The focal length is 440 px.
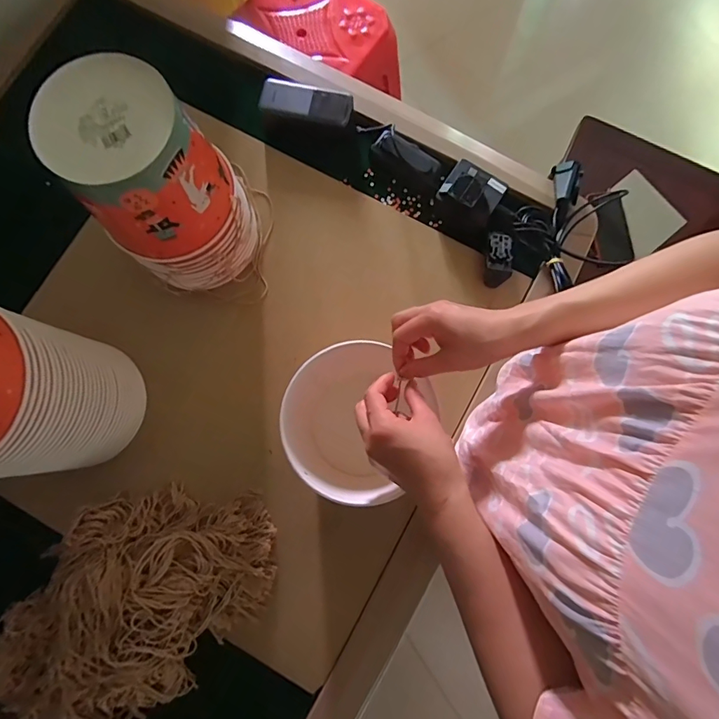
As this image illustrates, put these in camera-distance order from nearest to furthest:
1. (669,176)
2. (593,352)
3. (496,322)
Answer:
(593,352), (496,322), (669,176)

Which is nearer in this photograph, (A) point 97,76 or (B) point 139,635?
(A) point 97,76

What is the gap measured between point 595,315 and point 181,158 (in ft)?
1.303

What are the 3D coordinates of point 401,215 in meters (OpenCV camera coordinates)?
(0.059, -0.204, 0.618)

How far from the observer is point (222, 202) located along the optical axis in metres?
0.487

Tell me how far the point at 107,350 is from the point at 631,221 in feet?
3.463

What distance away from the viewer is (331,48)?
0.880m

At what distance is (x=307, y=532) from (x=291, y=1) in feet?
3.344

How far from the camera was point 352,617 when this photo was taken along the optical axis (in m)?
0.537

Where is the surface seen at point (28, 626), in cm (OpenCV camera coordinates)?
(-36.6, 29.5, 48.2)

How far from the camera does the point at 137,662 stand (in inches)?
17.72

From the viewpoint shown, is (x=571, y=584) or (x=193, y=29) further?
(x=193, y=29)

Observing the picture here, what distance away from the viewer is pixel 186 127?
1.350 feet

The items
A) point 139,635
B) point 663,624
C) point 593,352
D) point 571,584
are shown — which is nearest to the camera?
point 663,624

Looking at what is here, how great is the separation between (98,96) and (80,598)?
501mm

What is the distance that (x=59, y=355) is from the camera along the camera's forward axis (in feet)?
1.419

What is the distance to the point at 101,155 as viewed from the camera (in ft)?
1.286

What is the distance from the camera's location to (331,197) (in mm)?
610

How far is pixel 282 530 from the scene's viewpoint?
1.804 feet

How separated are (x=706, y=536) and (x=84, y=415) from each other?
505 millimetres

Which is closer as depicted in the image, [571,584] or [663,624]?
[663,624]

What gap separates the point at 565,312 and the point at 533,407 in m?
0.088

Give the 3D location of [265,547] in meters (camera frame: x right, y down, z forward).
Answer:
(-0.114, 0.227, 0.525)
